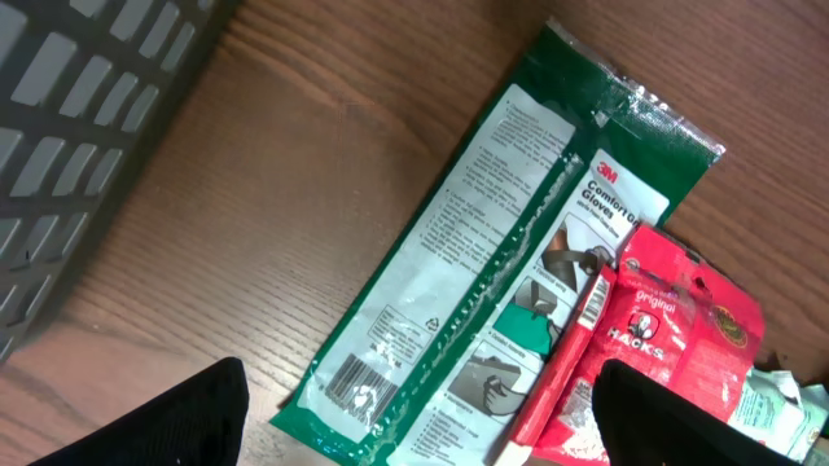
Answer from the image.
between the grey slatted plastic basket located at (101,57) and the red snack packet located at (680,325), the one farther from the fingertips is the red snack packet.
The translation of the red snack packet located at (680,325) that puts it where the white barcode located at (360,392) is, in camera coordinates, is 19.1 centimetres left, 4.3 centimetres down and 1.1 centimetres forward.
